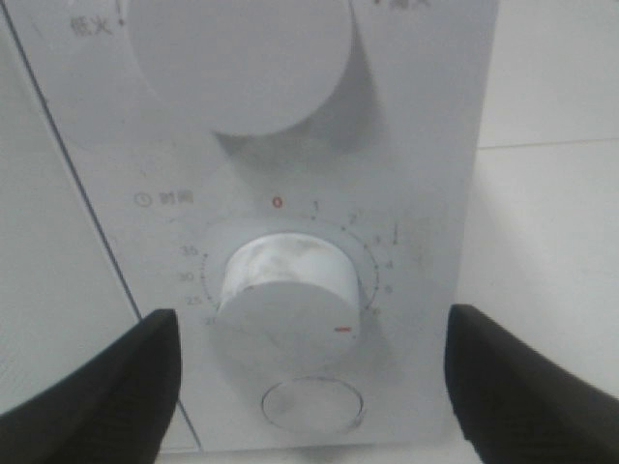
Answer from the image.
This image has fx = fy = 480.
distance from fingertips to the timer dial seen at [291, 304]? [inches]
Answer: Something like 0.5 in.
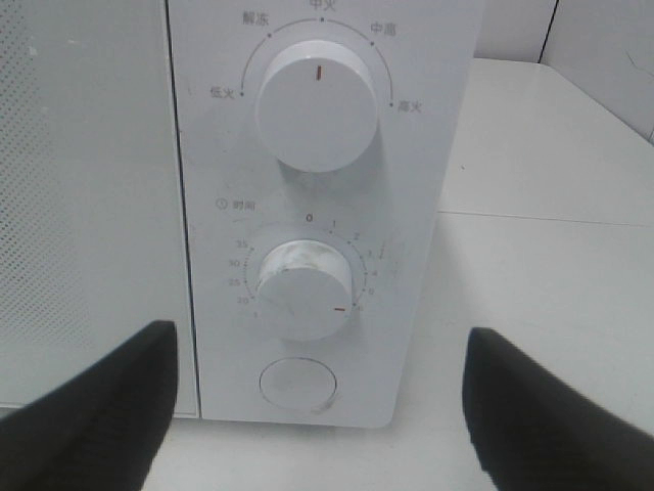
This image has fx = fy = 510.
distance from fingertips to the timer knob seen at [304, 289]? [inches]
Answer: Something like 2.6 in.
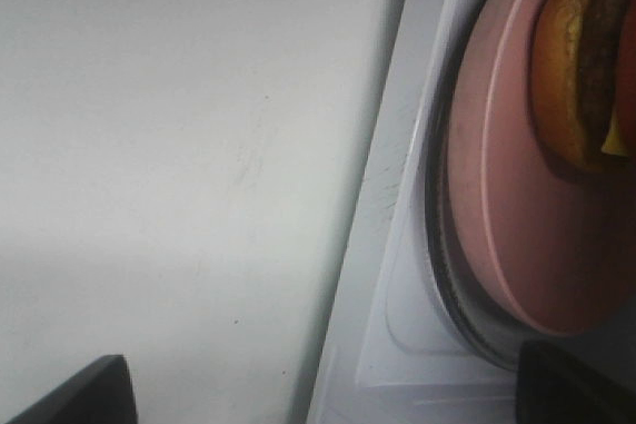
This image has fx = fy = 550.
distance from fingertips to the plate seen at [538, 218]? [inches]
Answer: Something like 8.6 in.
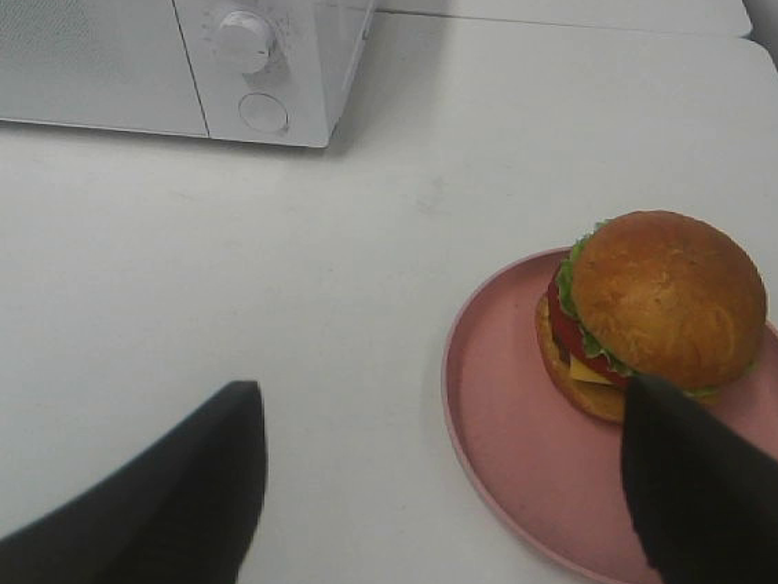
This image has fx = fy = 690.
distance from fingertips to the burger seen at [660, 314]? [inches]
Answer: Something like 9.3 in.
